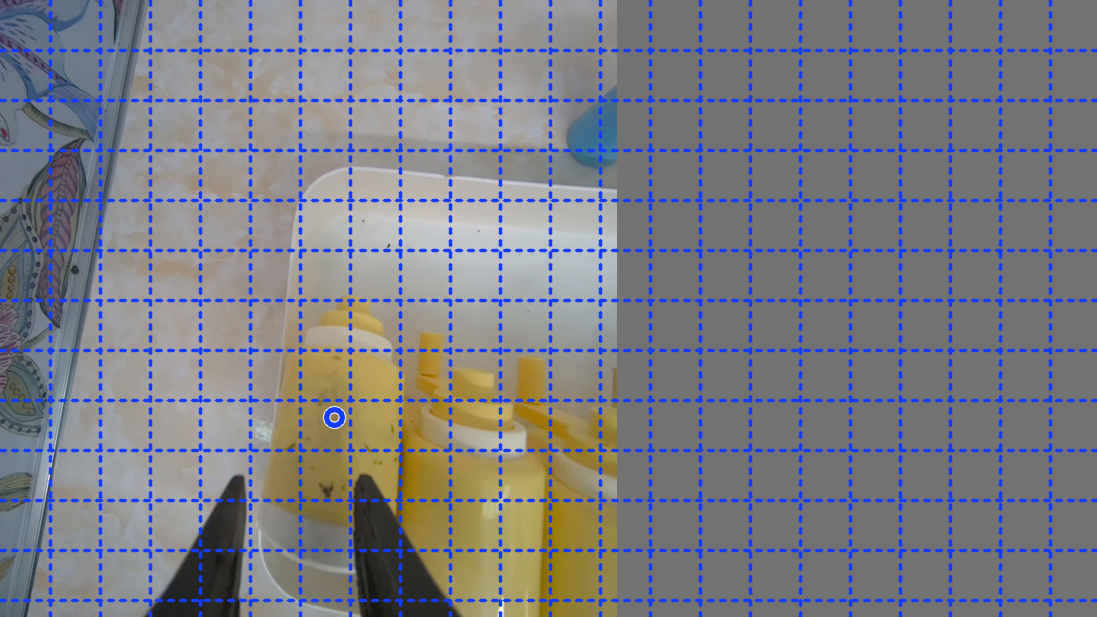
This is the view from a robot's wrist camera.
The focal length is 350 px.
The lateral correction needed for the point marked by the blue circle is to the right.
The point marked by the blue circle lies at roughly 11 centimetres from the camera.
